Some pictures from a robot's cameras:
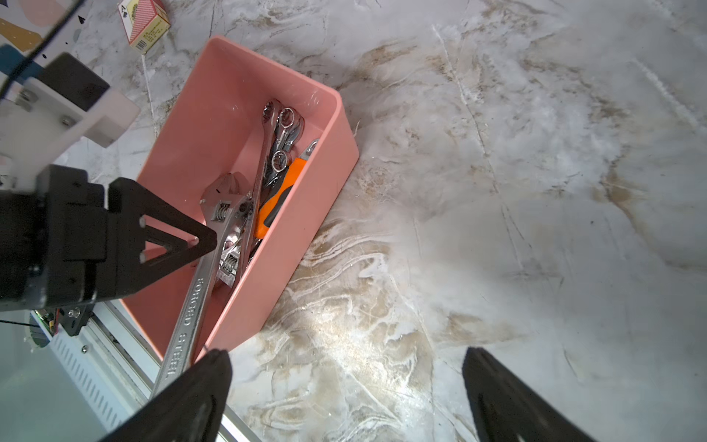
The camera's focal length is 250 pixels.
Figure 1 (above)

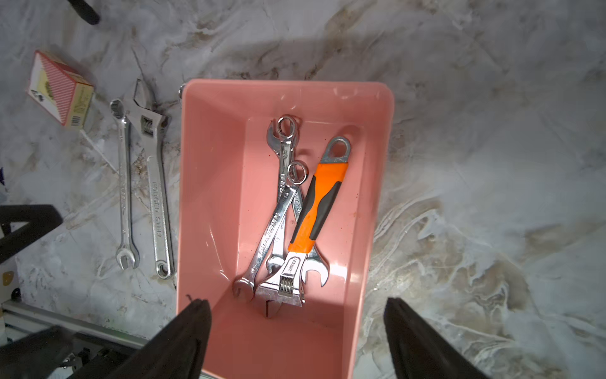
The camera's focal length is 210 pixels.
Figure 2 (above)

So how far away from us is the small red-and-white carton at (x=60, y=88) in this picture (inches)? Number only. 11.7
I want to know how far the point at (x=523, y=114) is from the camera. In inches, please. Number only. 7.0
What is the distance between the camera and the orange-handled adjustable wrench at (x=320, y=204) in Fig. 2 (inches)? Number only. 8.1
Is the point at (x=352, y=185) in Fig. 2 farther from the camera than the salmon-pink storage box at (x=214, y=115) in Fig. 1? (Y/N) N.
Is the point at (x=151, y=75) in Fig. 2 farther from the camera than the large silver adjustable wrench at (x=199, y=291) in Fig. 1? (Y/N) Y.
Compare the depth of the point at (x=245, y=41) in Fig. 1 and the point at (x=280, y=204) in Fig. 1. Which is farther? point at (x=245, y=41) in Fig. 1
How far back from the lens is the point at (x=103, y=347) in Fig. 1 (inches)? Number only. 13.3
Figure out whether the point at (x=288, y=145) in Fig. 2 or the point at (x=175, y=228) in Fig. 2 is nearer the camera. point at (x=288, y=145) in Fig. 2
